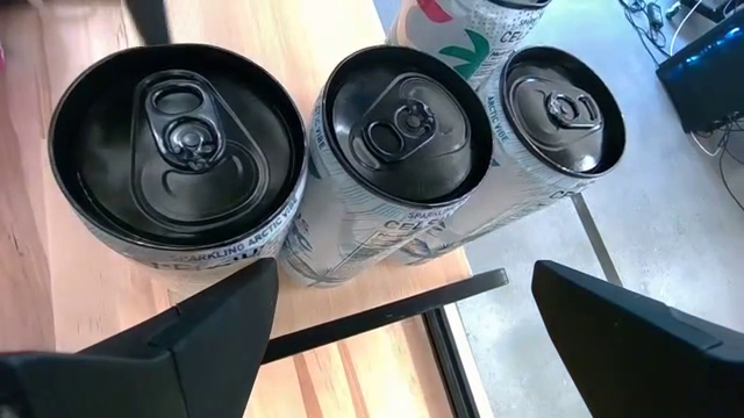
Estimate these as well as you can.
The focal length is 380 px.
Question: Claim one: the black-topped can @ (179, 146) sits left of the tall silver printed beverage can @ (401, 144). Claim two: the black-topped can @ (179, 146) sits right of the tall silver printed beverage can @ (401, 144). Which claim is true, the first claim or the second claim?
Answer: the first claim

Question: If the tall silver printed beverage can @ (401, 144) were in the middle of the frame, which direction, right or left, would the camera turn to put the black-topped can @ (179, 146) there instead?
Answer: left

